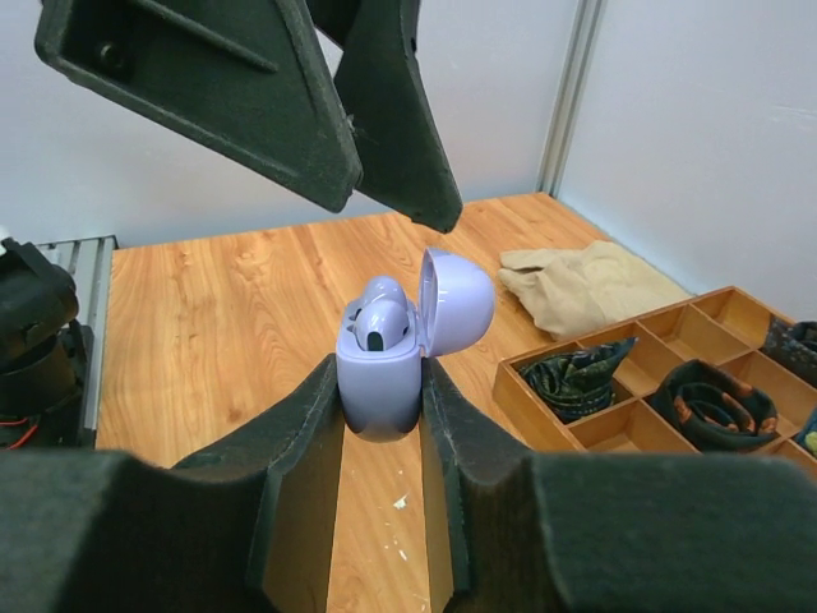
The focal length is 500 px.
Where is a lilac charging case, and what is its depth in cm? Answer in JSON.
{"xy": [381, 382], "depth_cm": 11.1}
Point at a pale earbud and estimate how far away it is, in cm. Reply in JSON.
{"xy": [381, 322], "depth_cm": 11.7}
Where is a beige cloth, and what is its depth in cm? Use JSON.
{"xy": [577, 293], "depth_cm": 55.3}
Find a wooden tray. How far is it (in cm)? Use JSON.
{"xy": [730, 337], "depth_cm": 51.9}
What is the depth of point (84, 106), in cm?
59.2
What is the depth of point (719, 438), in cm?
38.5
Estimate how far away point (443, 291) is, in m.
0.11
